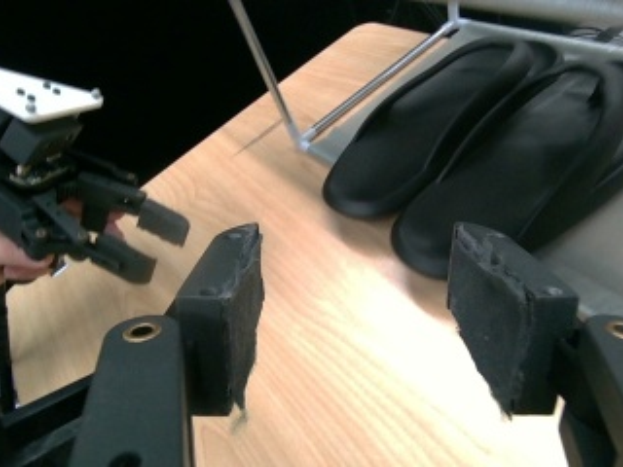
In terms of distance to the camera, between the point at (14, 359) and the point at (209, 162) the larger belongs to the point at (209, 162).
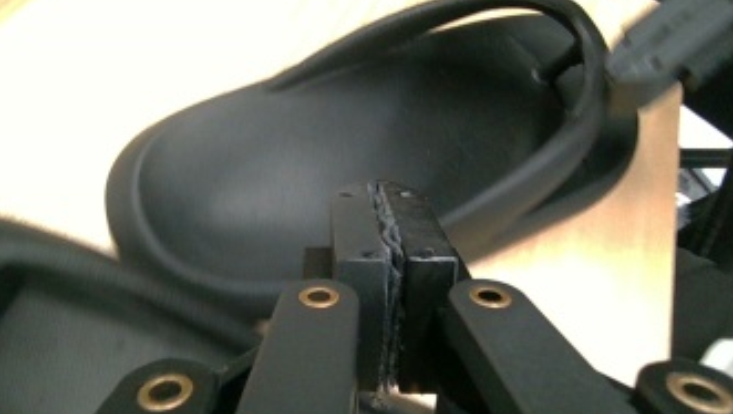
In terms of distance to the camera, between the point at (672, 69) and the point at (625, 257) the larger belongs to the point at (625, 257).
